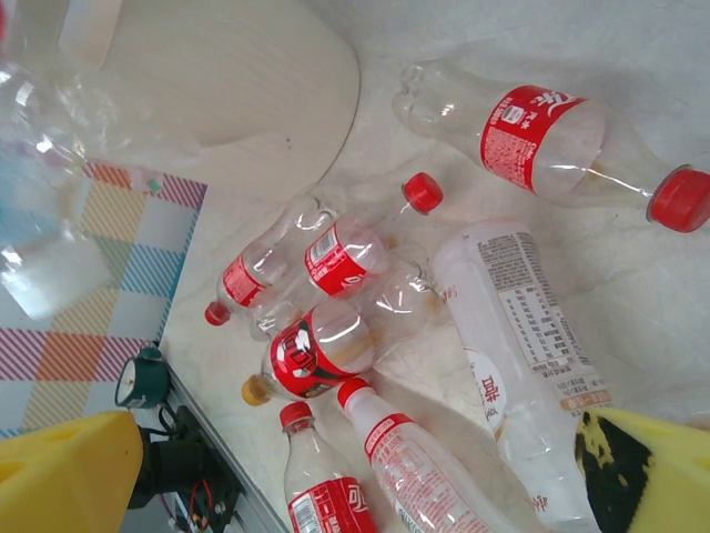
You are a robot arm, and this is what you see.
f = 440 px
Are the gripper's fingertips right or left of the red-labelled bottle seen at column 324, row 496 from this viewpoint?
Right.

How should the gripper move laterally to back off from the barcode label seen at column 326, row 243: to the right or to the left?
Right.

